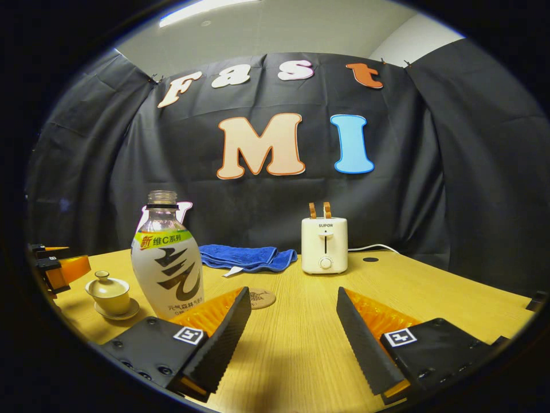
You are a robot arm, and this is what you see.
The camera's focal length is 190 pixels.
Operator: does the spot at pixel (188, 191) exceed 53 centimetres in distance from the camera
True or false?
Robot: true
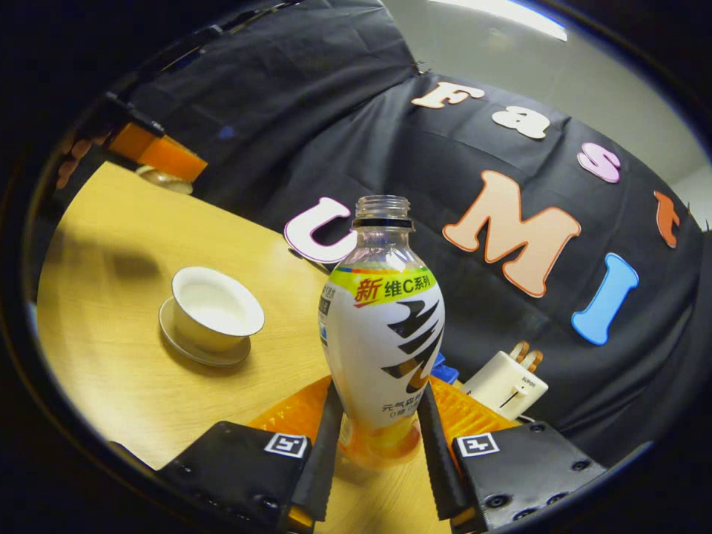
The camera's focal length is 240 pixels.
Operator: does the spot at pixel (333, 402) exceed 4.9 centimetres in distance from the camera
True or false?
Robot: true
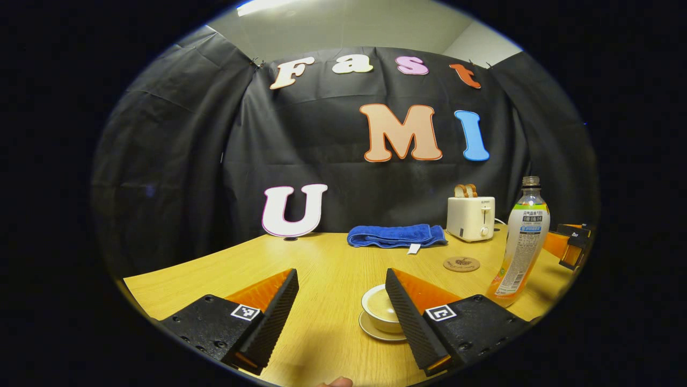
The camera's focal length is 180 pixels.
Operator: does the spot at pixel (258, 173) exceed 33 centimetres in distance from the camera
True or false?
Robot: true
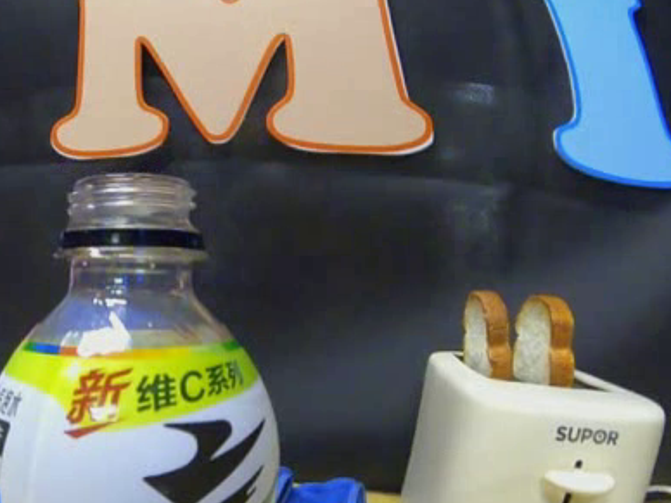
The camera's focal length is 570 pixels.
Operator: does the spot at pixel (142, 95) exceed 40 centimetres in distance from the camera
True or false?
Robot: true
